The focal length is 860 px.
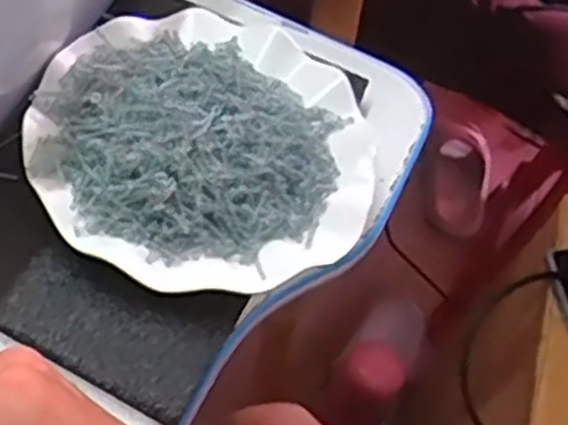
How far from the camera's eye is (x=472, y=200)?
4.437 ft

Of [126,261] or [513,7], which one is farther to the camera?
[513,7]

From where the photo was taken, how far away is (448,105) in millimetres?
1411

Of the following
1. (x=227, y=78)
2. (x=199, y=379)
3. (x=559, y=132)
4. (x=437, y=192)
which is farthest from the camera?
(x=437, y=192)

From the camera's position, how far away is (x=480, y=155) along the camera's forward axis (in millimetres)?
1429

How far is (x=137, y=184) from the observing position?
1.353 feet

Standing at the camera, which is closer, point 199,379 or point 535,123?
point 199,379

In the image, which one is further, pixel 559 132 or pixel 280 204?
pixel 559 132

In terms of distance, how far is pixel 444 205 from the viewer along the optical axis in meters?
1.315

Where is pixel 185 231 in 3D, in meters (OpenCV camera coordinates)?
(-0.048, 0.009, 0.420)

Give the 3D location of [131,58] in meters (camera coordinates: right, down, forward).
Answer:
(-0.087, -0.087, 0.478)

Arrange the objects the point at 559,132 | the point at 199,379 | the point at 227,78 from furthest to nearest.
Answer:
the point at 559,132, the point at 227,78, the point at 199,379

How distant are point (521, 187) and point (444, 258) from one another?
15.8 cm

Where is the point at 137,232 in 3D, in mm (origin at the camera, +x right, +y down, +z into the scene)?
(-72, 10, 415)

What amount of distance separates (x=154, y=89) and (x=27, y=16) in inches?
3.22

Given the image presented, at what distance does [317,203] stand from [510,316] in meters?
0.330

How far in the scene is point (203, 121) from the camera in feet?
1.461

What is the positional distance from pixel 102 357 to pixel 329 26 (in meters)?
0.454

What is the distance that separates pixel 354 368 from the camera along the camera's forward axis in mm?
861

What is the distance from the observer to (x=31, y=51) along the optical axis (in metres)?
0.452

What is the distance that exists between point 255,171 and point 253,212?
21 mm

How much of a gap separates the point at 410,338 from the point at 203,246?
77.0cm

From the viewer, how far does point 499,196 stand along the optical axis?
1.314 meters
